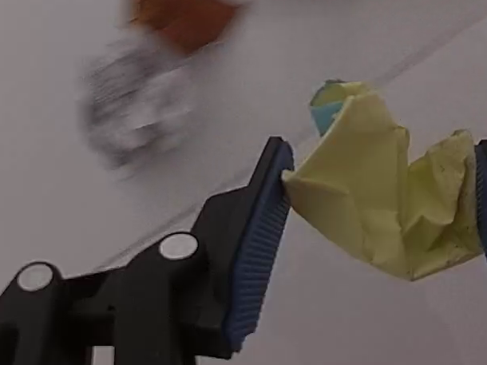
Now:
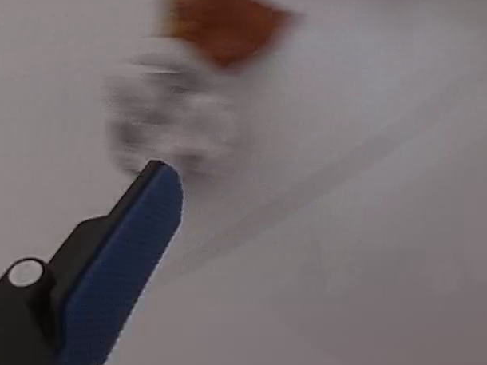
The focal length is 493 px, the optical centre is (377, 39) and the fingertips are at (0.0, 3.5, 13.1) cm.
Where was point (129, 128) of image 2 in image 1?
[102, 109]
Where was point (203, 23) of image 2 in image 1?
[164, 13]
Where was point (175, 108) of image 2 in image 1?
[144, 90]
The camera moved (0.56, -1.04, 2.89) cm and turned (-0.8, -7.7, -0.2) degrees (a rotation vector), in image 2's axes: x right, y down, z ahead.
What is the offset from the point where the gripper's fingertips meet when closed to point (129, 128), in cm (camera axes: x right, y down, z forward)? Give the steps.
In image 1: (102, 109)
Lens distortion: too large to triangulate
Depth by eye ≈ 19.8 cm
Right of the camera ≈ -11.1 cm
Down from the camera ≈ 4.0 cm
From the fingertips = (right, down, depth) - fingertips = (-11.1, 4.0, 19.8) - (0.0, 3.5, 13.1) = (-11.1, 0.5, 6.7) cm
Would the fingertips close on that exact spot? no
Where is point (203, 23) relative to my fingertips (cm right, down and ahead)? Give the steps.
In image 1: (164, 13)
Lens distortion: too large to triangulate
Depth by eye ≈ 24.3 cm
Right of the camera ≈ -9.0 cm
Down from the camera ≈ -0.8 cm
From the fingertips = (right, down, depth) - fingertips = (-9.0, -0.8, 24.3) - (0.0, 3.5, 13.1) = (-9.0, -4.3, 11.2) cm
Would the fingertips close on that exact spot? no
